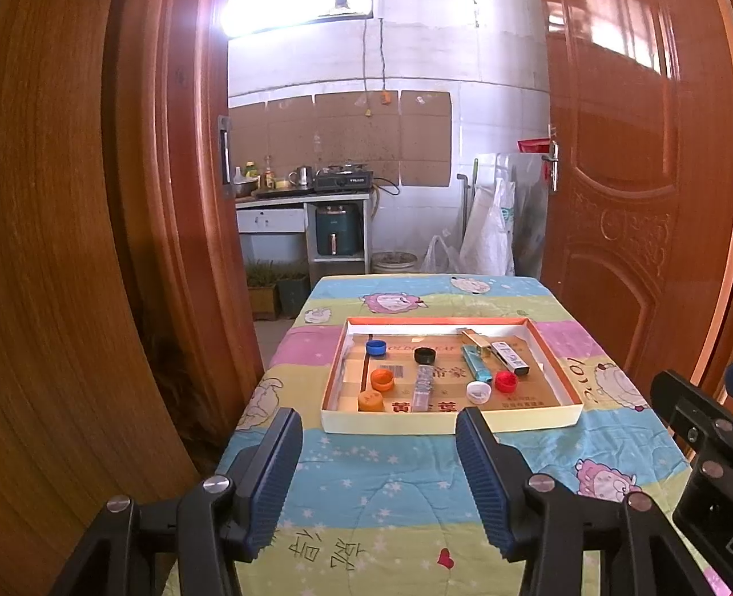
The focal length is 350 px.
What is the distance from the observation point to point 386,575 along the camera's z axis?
0.687 ft

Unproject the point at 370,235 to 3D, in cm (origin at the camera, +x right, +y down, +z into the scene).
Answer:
(2.4, -37.0, 206.7)

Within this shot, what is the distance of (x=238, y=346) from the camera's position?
415 mm

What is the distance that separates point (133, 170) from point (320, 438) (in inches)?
13.13

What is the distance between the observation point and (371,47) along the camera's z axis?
6.299 ft

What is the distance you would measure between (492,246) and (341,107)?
1374 millimetres

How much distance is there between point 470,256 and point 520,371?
4.524ft

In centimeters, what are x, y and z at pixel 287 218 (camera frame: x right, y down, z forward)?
(-43.6, -44.0, 186.9)

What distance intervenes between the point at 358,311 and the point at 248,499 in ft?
1.965

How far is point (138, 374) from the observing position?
9.50 inches

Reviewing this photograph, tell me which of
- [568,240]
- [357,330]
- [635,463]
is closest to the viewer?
[635,463]

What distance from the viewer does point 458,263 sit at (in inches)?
67.82

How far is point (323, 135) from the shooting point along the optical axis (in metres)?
2.165

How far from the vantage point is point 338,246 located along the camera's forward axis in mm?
2012

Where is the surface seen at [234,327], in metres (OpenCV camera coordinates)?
(-0.162, 0.034, 0.407)

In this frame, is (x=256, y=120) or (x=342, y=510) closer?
(x=342, y=510)

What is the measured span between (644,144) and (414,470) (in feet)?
2.809

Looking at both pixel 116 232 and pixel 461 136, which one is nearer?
pixel 116 232

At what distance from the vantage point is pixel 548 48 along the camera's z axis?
927 mm

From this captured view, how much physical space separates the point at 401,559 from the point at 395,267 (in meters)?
1.892

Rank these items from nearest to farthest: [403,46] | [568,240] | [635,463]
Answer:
[635,463], [568,240], [403,46]

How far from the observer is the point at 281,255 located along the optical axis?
2.247 m

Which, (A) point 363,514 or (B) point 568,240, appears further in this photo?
(B) point 568,240
